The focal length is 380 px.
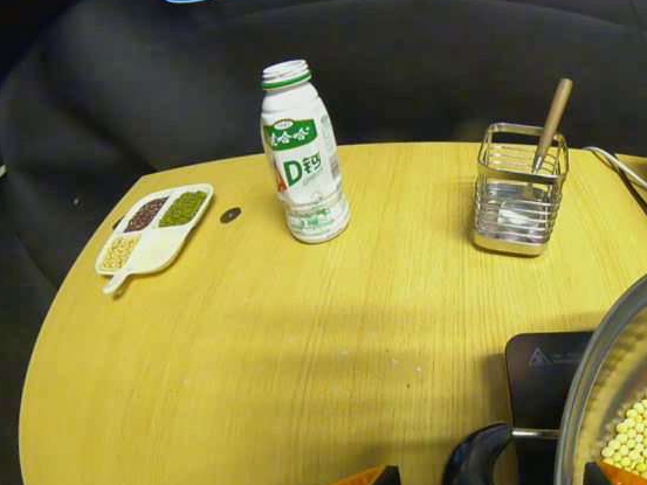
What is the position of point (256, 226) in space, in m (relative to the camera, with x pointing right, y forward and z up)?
(-0.081, 0.442, 0.023)

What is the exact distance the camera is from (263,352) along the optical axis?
0.989 ft

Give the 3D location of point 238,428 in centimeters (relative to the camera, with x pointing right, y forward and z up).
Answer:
(-8.0, 25.4, -15.0)

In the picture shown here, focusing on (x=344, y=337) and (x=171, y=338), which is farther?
(x=171, y=338)

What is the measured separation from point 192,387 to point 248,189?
30.7cm

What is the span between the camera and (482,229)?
0.310 meters

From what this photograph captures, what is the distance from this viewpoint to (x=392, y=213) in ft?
1.310

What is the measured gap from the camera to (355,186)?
46.0cm

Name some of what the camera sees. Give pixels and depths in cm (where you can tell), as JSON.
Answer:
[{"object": "wire basket", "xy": [517, 191]}, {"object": "table", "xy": [231, 365], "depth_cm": 30.1}, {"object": "bottle", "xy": [303, 156], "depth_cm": 31.8}, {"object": "induction cooktop", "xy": [546, 365], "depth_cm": 16.9}]

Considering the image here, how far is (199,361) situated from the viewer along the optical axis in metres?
0.313

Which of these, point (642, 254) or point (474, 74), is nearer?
point (642, 254)

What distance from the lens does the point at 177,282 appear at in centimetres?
40.4

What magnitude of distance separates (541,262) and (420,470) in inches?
8.99

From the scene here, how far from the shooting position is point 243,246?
1.377 ft

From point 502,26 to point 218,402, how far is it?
58.9cm

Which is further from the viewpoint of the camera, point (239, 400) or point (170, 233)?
point (170, 233)

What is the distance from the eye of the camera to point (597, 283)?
0.255m

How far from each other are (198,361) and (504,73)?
0.549 m
